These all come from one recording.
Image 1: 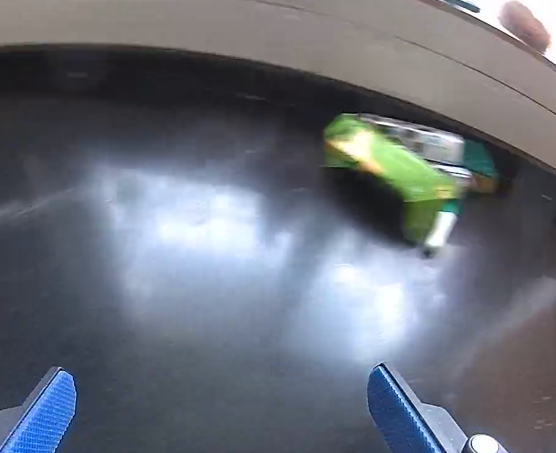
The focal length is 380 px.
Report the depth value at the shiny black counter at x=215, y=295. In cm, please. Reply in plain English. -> 25.1 cm or so.
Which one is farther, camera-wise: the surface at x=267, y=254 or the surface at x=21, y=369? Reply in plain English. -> It would be the surface at x=267, y=254.
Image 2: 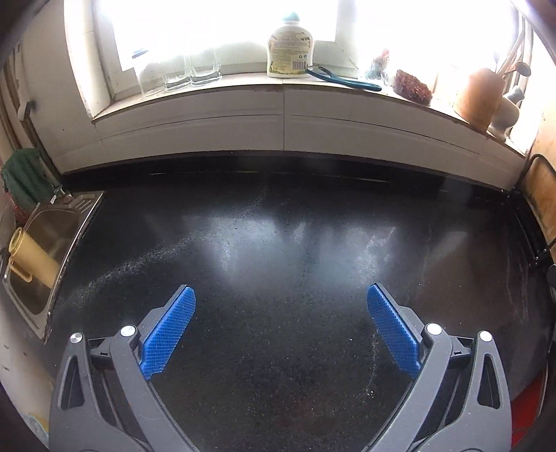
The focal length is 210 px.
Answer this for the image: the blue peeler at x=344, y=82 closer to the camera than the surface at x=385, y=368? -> No.
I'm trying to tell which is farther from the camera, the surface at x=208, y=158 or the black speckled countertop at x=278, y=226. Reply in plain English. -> The more distant is the surface at x=208, y=158.
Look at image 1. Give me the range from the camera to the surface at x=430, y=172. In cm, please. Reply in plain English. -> That's 30.8 cm.
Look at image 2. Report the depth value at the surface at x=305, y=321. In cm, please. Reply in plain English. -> Somewhere near 23.4 cm.
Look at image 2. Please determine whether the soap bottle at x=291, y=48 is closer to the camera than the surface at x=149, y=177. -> Yes.
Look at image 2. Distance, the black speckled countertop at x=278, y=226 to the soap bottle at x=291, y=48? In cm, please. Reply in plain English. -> Roughly 28.4 cm in a straight line.
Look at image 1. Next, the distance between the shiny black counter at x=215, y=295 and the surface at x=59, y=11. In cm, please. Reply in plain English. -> approx 38.4 cm
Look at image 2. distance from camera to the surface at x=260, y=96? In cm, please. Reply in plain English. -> The depth is 29.4 cm.
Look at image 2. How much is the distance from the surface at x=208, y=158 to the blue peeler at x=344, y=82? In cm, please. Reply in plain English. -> Estimated: 28.1 cm.
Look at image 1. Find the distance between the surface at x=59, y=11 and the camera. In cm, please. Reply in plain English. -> I'd estimate 34.4 cm.
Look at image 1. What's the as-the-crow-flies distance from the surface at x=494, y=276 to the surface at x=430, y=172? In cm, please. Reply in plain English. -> About 11.9 cm apart.
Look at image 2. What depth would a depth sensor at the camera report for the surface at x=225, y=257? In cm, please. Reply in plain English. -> 29.0 cm, roughly.
